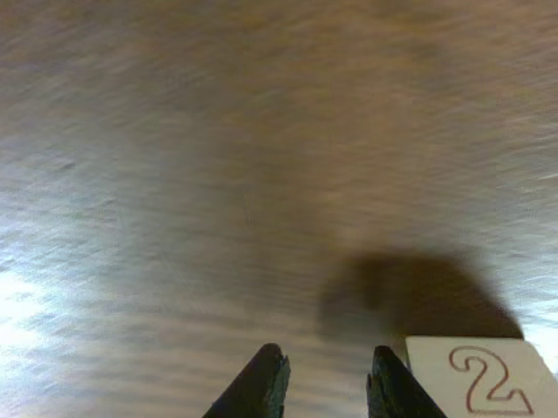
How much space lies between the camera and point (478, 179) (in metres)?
0.088

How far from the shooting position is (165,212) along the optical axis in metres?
0.101

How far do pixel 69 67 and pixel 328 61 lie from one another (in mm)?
54

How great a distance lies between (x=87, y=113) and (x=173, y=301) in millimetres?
48

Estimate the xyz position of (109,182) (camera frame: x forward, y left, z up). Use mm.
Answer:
(100, 38, 6)

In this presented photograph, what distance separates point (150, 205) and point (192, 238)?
1.2 centimetres

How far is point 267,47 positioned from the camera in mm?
86

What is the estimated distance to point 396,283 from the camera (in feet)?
0.322

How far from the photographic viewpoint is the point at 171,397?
11.9 cm

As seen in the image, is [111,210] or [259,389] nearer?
[259,389]

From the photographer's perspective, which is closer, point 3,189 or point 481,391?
point 481,391

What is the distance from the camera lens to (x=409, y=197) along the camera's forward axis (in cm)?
9.1

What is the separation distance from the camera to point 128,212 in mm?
102

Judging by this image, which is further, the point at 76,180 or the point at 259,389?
the point at 76,180

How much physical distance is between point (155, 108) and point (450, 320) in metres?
0.083

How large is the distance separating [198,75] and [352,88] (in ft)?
0.104

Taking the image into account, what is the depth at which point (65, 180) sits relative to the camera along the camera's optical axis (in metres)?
0.102

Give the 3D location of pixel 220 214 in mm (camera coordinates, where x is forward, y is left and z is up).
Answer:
(99, 13, -1)

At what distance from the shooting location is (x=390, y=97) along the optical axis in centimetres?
8.5

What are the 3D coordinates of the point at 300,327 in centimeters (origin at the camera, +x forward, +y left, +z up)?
(10.6, -0.6, -3.0)

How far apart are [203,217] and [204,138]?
0.059 ft
